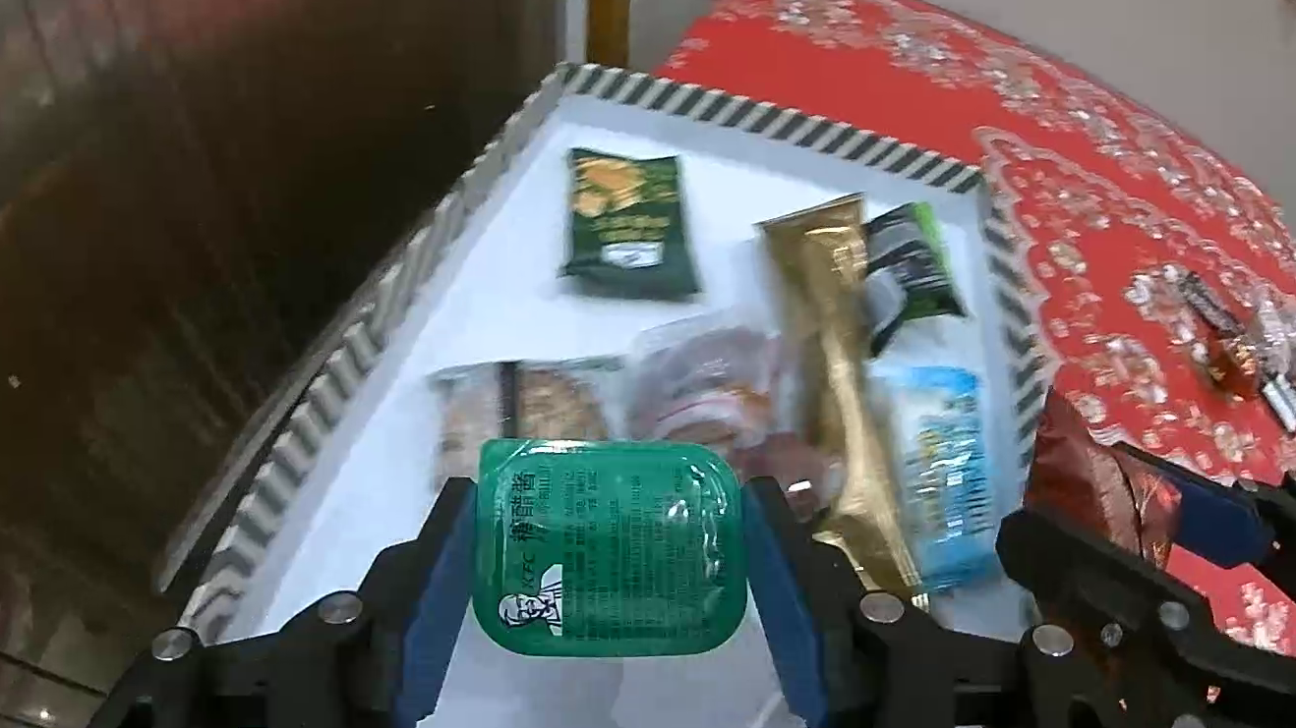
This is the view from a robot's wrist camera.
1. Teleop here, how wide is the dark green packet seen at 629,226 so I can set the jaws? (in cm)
Roughly 4.8 cm
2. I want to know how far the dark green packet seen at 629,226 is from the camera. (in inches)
Roughly 9.5 in
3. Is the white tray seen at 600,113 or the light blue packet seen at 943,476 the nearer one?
The light blue packet
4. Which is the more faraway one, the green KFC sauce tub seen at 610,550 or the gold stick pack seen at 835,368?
The gold stick pack
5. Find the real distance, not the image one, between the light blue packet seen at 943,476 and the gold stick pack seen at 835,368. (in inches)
Roughly 2.0 in
